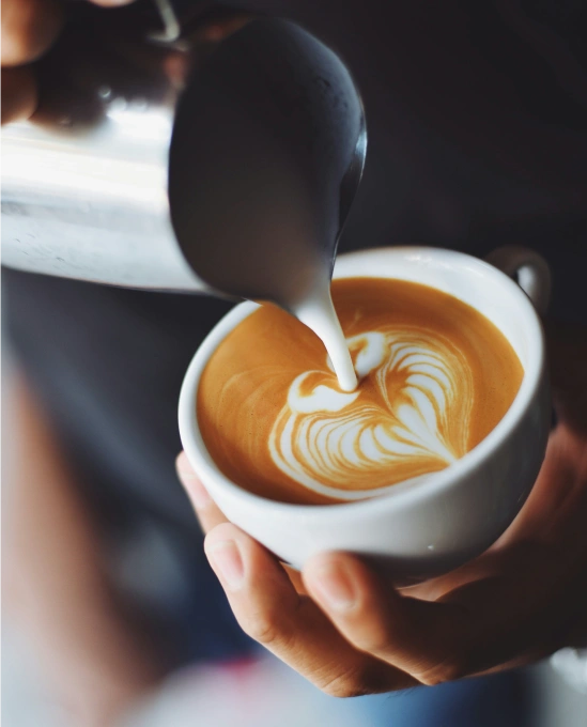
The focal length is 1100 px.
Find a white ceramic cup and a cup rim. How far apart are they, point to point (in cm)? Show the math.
White ceramic cup: pixel (446, 494), depth: about 28.3 cm
Cup rim: pixel (397, 490), depth: about 30.5 cm
Gap in the image plane: about 1.1 cm
Depth gap = 30.5 - 28.3 = 2.2 cm
Straight-line distance = sqrt(gap in the image plane^2 + depth gap^2) = sqrt(1.1^2 + 2.2^2) = 2.5 cm
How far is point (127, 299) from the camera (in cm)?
43.8
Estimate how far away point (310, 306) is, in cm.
32.0
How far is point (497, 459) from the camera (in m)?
0.287
